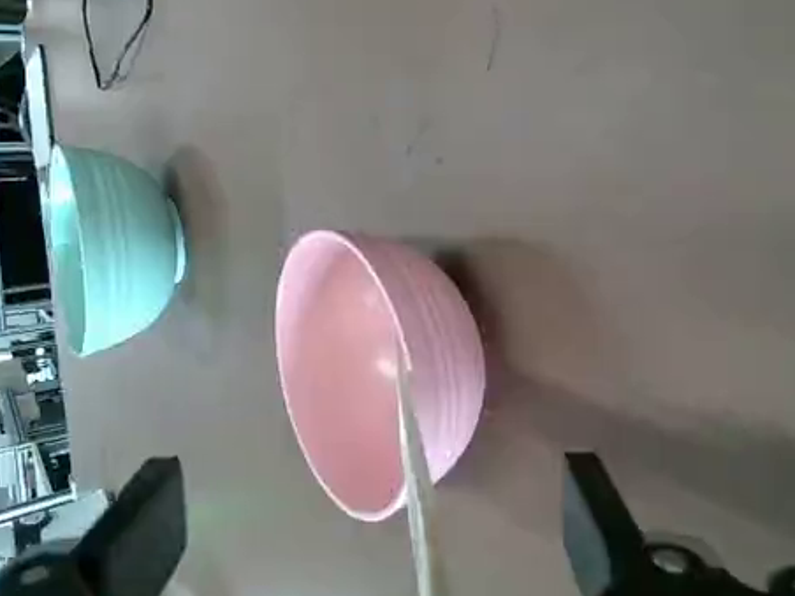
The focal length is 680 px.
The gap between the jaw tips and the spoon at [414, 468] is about 3.8 centimetres.
